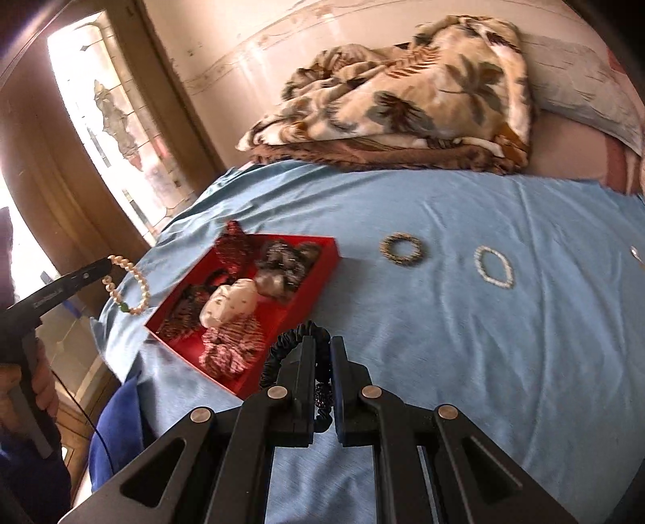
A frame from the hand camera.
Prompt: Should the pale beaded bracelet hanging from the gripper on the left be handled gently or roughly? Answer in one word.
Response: Gently

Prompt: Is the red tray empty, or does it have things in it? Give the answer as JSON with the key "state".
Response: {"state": "has things in it"}

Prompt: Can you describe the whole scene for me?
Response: A bed with a blue sheet has a patterned blanket and a pillow at its far side, next to a window with a leaded-glass look. On the sheet are a red tray of scrunchies and a couple of bracelets. A black gripper reaches in from the bottom holding a dark, ring-shaped item, and another gripper on the left, held by a person, has a pale beaded bracelet.

Prompt: I wonder if the blue sheet at pixel (484, 363) is further away from the camera than the spot at pixel (229, 307). Format: JSON
Response: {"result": false}

Prompt: Report the depth value at the spot at pixel (221, 340). In cm, please. Format: JSON
Response: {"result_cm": 27.2}

Prompt: Quick one: depth of the spot at pixel (485, 322) in cm? Format: JSON
Response: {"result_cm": 21.5}

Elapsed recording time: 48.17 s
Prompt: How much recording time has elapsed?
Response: The elapsed recording time is 48.17 s.

Prompt: What is the direct line distance between the spot at pixel (526, 241) and the blue sheet at pixel (484, 363) in cm? Format: JSON
Response: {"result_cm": 20.4}

